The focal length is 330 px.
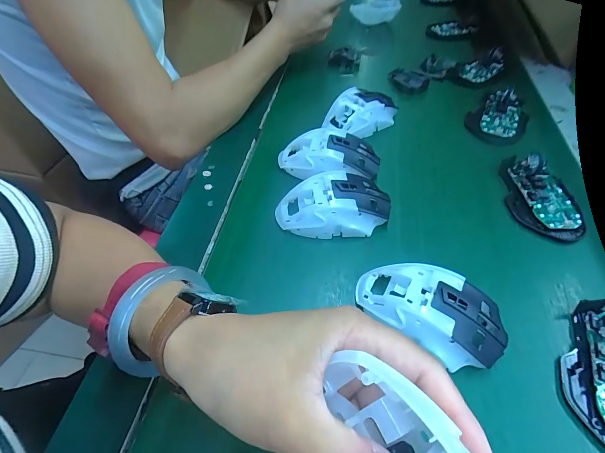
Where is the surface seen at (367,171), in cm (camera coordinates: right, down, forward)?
(7.4, -6.2, 37.3)

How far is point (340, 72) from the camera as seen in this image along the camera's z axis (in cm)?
55.6

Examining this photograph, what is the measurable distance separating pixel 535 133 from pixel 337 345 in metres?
0.450

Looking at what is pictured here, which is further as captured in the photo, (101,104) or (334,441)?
(101,104)

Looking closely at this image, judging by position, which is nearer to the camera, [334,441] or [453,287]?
[334,441]

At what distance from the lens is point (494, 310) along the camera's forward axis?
0.264 m

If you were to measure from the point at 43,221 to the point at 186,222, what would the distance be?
5.00 inches

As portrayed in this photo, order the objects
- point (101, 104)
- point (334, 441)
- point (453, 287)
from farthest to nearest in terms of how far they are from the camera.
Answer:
point (101, 104)
point (453, 287)
point (334, 441)

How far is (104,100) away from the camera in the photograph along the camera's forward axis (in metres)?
0.360

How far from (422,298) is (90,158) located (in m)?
0.536

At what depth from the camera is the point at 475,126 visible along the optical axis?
1.463 ft

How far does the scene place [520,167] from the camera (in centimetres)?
37.4

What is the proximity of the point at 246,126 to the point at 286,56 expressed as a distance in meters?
0.148

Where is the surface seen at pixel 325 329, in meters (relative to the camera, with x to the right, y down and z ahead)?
(0.010, 0.046, 0.146)

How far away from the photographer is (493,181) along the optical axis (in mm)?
382

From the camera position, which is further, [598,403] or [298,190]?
[298,190]

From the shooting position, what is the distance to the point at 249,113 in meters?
0.458

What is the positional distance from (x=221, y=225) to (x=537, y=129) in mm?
430

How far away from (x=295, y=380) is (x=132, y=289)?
0.118m

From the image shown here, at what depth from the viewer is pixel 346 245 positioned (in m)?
0.333

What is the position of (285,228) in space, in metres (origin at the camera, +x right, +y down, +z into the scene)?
(-0.017, 0.002, 0.332)

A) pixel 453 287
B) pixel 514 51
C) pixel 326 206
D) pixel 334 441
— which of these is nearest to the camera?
pixel 334 441

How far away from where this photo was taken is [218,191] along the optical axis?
0.371 meters
